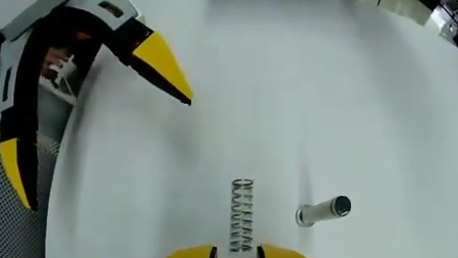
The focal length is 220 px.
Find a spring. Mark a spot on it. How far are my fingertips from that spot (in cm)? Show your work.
Where the fingertips would meet: pixel (235, 251), depth ≈ 12.5 cm
Spring: pixel (241, 214), depth ≈ 14.9 cm
Forward = object depth - fingertip depth = 14.9 - 12.5 = 2.4 cm
Right of the fingertips ≈ 0.5 cm
Down from the fingertips ≈ -1.8 cm
Distance = √(forward² + right² + down²) = √(2.4² + 0.5² + (-1.8)²) = 3.0 cm
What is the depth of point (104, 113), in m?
0.184
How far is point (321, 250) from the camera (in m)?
0.138
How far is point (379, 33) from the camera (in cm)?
24.7
